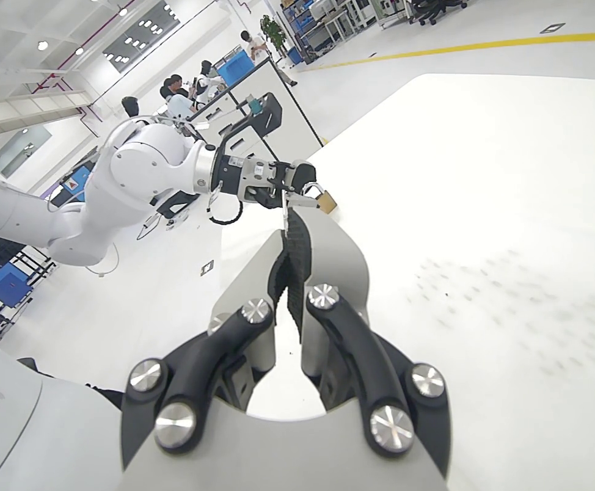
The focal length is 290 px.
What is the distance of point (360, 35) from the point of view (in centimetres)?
531.2

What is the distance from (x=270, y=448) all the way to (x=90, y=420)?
1.379 feet

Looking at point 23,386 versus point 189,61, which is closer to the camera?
point 23,386

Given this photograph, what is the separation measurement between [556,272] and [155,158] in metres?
0.43

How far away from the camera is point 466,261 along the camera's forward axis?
0.28m

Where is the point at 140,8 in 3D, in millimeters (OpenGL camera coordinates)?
(-3172, 4870, -5233)

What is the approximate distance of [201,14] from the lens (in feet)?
17.87

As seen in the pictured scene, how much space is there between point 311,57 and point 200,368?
6970 mm

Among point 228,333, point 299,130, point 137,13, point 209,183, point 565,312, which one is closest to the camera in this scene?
point 228,333

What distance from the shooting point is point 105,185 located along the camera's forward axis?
389 mm

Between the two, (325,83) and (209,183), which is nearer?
(209,183)

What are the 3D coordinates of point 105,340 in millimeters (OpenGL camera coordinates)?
(-1812, -918, -2636)

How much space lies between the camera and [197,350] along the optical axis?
2.90 inches

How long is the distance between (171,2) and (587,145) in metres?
7.62

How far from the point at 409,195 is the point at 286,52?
6.85m

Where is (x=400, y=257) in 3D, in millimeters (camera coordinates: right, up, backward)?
(115, -13, -329)

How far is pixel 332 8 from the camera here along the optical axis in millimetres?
5323

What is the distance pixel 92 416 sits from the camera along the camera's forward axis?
13.66 inches

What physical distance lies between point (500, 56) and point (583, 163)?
8.466 feet

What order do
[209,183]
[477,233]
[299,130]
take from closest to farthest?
[477,233] → [209,183] → [299,130]

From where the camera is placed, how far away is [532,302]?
22.2 centimetres

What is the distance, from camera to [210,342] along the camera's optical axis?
76 millimetres

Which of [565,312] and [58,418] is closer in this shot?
[565,312]
